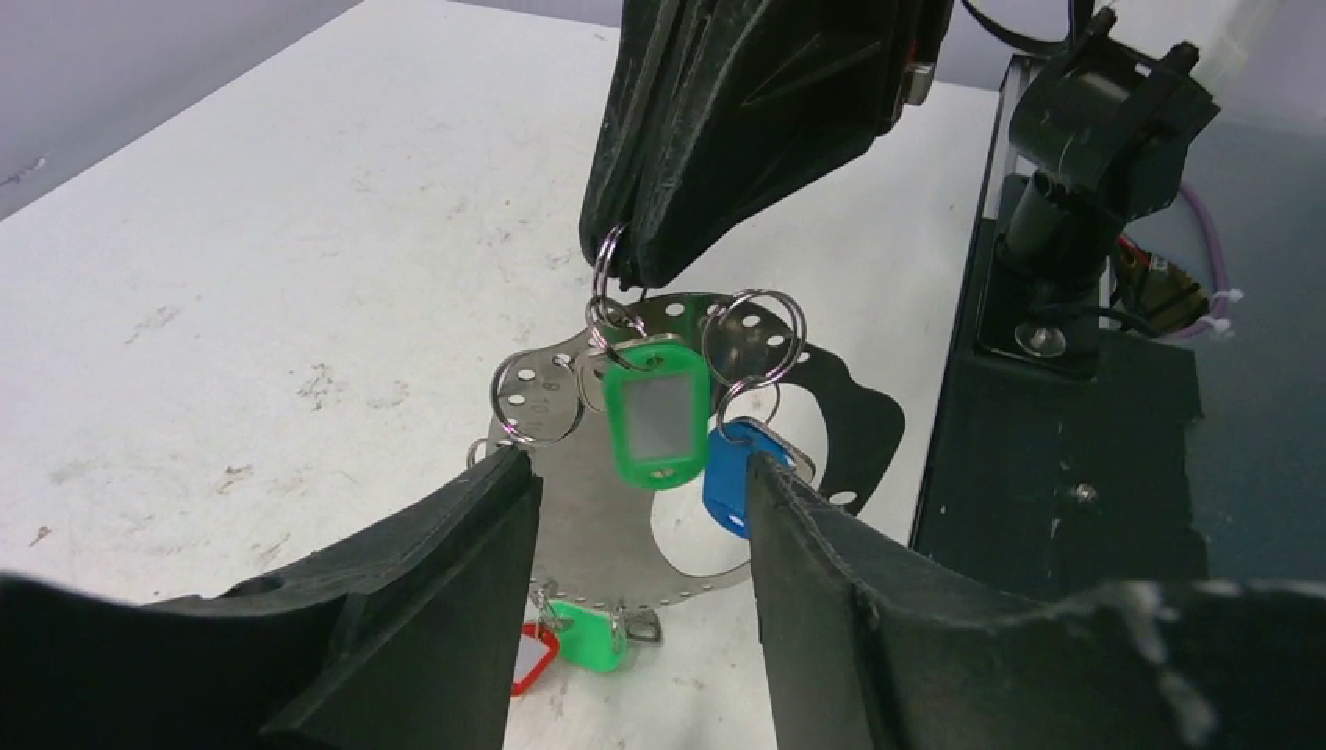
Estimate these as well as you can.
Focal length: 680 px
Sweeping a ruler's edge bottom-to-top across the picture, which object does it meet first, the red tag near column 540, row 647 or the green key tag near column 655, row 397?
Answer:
the red tag
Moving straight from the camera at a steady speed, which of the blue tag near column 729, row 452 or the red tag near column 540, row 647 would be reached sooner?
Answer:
the blue tag
